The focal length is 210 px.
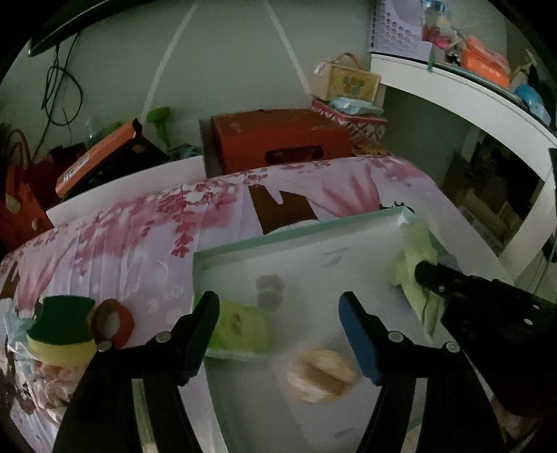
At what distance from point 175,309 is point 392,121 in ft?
3.567

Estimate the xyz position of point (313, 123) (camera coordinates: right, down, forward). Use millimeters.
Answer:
(97, -313, 507)

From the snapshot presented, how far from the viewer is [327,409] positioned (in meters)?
0.136

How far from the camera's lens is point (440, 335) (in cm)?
16.9

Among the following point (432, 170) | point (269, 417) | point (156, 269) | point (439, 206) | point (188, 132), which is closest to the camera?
point (269, 417)

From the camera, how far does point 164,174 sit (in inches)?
13.77

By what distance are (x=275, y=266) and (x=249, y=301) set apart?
52mm

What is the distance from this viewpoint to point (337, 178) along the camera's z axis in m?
0.368

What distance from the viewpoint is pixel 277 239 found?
0.241 metres

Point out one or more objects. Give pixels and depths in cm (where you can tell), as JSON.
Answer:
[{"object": "green-and-yellow sponge", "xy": [61, 331]}, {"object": "box", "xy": [297, 232], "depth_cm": 24.5}, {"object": "red ring", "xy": [113, 322]}, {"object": "pink flowered sheet", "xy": [122, 226], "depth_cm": 28.0}, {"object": "beige ball", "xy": [322, 375]}, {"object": "red carton", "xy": [279, 139], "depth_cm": 44.3}]

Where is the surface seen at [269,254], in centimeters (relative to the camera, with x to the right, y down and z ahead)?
(-1.0, 1.7, 24.7)

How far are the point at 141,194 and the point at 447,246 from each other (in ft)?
1.785

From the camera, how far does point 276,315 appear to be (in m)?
0.198

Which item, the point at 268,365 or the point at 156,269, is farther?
the point at 156,269

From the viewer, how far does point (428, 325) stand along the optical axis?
12.7cm

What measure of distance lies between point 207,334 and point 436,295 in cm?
17.0

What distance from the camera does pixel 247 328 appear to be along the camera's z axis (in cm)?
15.8

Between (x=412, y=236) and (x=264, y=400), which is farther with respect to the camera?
(x=412, y=236)
